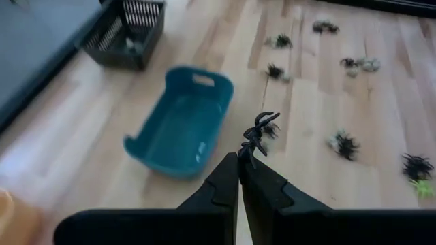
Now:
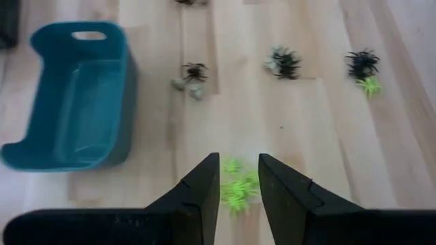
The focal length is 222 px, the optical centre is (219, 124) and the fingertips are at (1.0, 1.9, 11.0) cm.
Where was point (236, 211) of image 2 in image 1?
out of view
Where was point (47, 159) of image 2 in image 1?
[142, 157]
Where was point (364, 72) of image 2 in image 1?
[418, 175]
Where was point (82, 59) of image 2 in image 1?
[187, 94]
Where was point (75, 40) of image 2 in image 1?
[192, 80]
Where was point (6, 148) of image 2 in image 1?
[127, 140]
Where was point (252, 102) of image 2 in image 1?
[311, 168]
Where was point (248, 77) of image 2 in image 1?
[312, 147]
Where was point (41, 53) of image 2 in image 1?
[167, 84]
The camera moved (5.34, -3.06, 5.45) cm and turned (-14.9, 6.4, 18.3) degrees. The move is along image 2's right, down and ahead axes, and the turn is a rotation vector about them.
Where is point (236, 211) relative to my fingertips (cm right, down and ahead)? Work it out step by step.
Match in image 1: out of view, so can't triangulate
Estimated depth ~ 23.0 cm
Right of the camera = (x - centre x) * depth / focal length = (236 - 219) * 23.0 / 222 = 1.8 cm
Down from the camera = (y - centre y) * depth / focal length = (211 - 124) * 23.0 / 222 = 9.0 cm
Offset = (right, down, depth) - fingertips = (1.8, 9.0, 23.0) - (1.0, 1.9, 11.0) = (0.8, 7.1, 12.0) cm
Would the fingertips close on that exact spot? no
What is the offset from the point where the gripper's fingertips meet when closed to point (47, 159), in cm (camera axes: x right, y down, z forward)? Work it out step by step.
Match in image 1: (142, 157)
Lens distortion: small
Without the rotation = (142, 157) rotated by (14.9, -6.4, -18.3) degrees = (121, 127)
Disparity in x = 121 - 47 = 74 px
Pixels from centre = 121 - 219 = -98 px
Depth = (focal length * move right - pixels from centre * move ahead) / disparity = (222 * 5.34 - (-98) * 5.45) / 74 = (1185.48 - (-534.1)) / 74 = 1719.58 / 74 = 23.2 cm
Right of the camera ~ -18.3 cm
Down from the camera ~ 3.7 cm
Offset = (right, down, depth) - fingertips = (-18.3, 3.7, 23.2) - (1.0, 1.9, 11.0) = (-19.3, 1.8, 12.2) cm
Would the fingertips close on that exact spot? no
